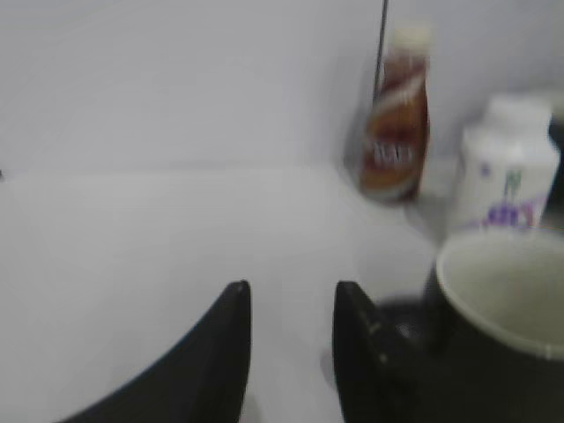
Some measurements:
1. Which side of the fingers is the dark mug at (472,352) on, and how far over (cm)? Count left as positive.
-7.7
2. How far ahead of your fingertips is the dark mug at (472,352), counting only the way the gripper faces (cm)?
4.7
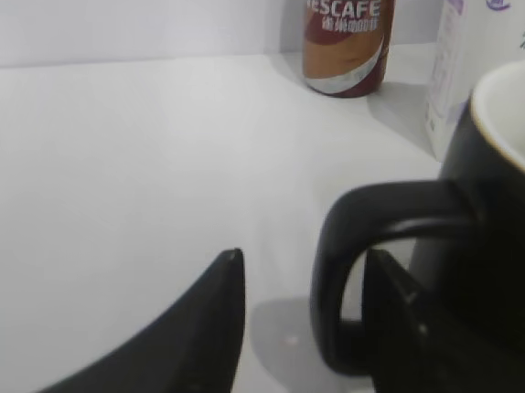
3. Which side of the fingers is the white carton at (513,7) on, and how far over (cm)? Count left as positive.
-9.0
4. How far ahead of your fingertips is the white carton at (513,7), counting only the way the gripper faces (cm)?
10.0
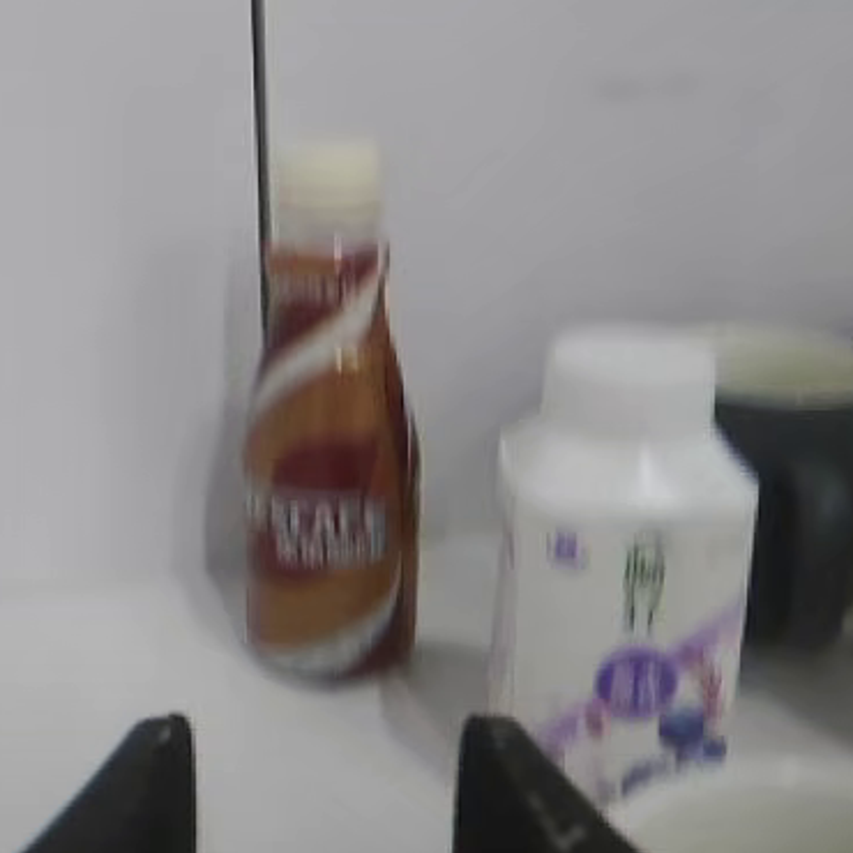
5. Which side of the fingers is the handle at (821,508) on, and how far over (cm)? Count left as positive.
-14.8
6. How far ahead of your fingertips is the handle at (821,508), counting only the way the gripper faces (cm)?
20.7
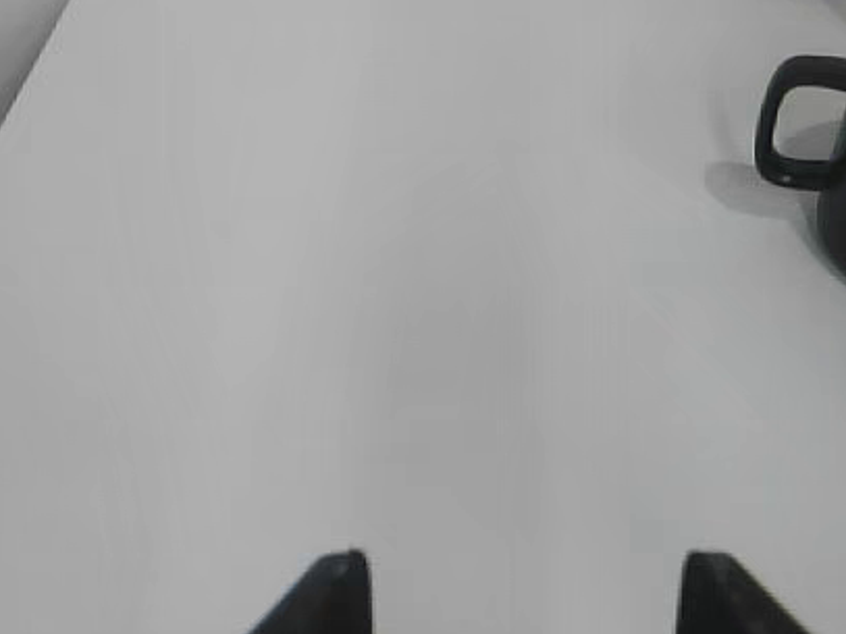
7. Which side of the fingers is the handle at (826,73) on, and how far over (cm)? Use signs: + is left.
-11.3
8. How far ahead of your fingertips is the handle at (826,73), counting only the way the gripper faces (cm)?
27.7
